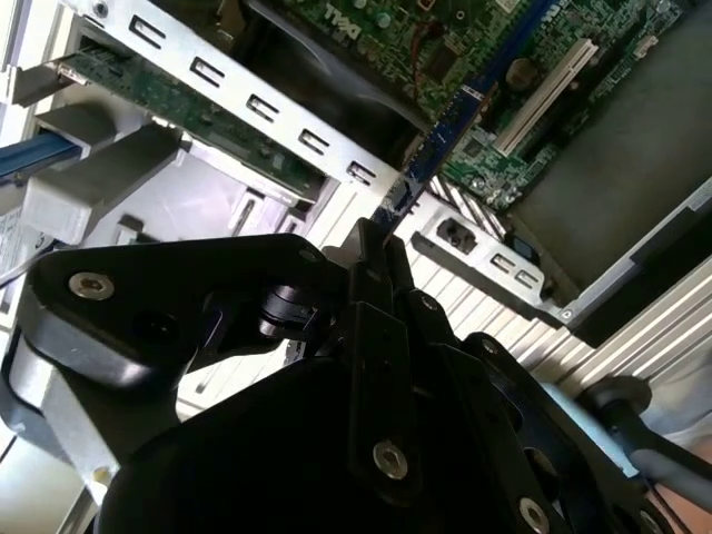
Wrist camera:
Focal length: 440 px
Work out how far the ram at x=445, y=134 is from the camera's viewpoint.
approximately 14.3 cm
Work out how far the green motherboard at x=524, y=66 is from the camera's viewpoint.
approximately 29.4 cm
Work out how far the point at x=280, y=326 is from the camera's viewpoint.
approximately 10.4 cm
